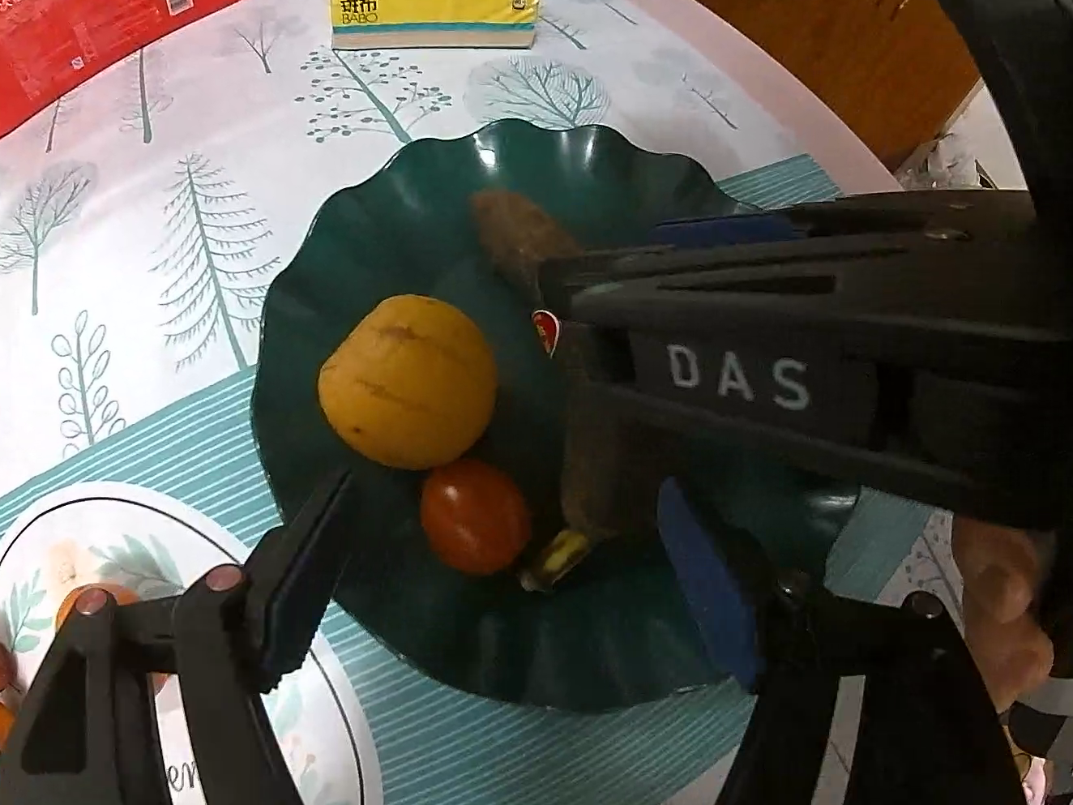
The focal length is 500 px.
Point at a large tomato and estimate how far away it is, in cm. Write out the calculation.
Position in the image: (472, 509)
Opposite edges: (426, 534), (523, 499)
Size in the image = √((523 − 426)² + (534 − 499)²) = 103 px
Actual size ≈ 3.1 cm
Depth = focal length × actual size / size in the image = 500 × 3.1 / 103 = 15.0 cm
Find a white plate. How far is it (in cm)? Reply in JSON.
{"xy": [94, 531], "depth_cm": 13.7}
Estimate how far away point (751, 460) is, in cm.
17.2
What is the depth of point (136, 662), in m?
0.059
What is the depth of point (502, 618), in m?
0.138
